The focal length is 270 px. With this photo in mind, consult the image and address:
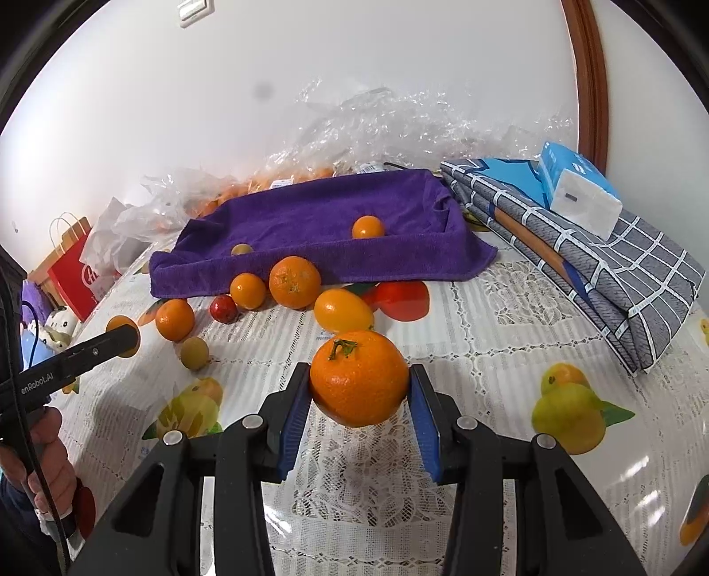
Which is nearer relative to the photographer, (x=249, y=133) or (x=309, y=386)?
(x=309, y=386)

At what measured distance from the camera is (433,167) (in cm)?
37.5

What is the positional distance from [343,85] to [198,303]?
0.454 metres

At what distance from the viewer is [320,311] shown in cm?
18.3

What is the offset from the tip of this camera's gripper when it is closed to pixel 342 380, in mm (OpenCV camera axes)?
(-8, -8, -32)

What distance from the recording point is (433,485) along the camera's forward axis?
10.5 cm

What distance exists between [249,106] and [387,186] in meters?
0.359

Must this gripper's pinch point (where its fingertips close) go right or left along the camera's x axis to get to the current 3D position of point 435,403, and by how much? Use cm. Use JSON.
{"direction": "right", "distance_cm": 2.4}

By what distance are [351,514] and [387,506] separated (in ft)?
0.057

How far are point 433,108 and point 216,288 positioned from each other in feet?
1.493

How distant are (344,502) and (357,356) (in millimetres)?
76

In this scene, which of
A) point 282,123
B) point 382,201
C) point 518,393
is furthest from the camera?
point 282,123

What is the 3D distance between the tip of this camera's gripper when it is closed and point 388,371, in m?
0.033

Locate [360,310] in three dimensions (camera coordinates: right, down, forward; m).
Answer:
(0.000, 0.006, 0.179)

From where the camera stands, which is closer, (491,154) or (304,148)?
(491,154)

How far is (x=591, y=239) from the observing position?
0.201m

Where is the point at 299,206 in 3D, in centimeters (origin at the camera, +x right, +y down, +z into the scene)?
(-9.2, -14.4, 38.8)

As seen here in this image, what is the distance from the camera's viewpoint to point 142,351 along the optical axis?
0.684 feet

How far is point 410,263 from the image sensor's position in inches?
8.50

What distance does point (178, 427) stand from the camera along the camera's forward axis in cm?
14.2

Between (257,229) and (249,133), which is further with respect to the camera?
(249,133)

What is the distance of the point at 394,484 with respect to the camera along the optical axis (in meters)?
0.109

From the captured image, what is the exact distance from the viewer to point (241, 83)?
0.383 m

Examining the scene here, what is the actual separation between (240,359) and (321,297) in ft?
0.257

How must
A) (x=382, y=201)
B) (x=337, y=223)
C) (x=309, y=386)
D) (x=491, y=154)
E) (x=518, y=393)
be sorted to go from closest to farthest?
1. (x=309, y=386)
2. (x=518, y=393)
3. (x=337, y=223)
4. (x=382, y=201)
5. (x=491, y=154)

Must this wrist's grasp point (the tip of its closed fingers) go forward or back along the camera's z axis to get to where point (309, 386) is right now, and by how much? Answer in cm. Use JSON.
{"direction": "back", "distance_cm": 2.6}

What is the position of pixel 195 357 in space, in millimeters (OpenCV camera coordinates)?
(-126, 43, 178)
